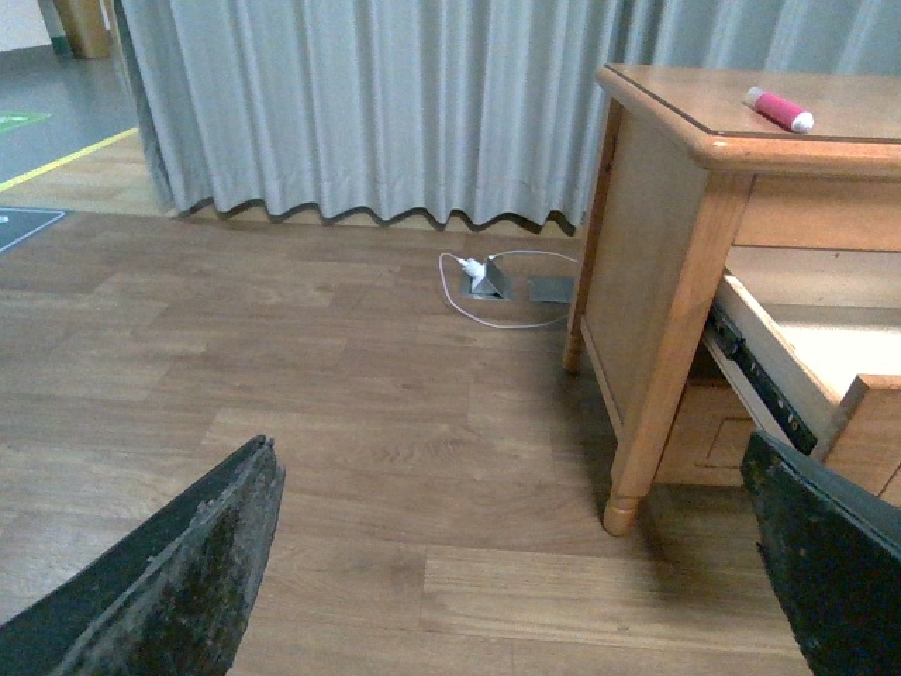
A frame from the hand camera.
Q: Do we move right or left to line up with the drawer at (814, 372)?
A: right
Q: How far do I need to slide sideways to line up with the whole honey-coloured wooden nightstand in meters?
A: right 0.220 m
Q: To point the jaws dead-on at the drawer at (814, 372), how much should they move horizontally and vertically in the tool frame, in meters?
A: right 0.245 m; down 0.140 m
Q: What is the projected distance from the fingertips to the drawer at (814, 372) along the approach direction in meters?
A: 0.248 m
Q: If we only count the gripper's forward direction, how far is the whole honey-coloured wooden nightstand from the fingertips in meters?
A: 0.382 m
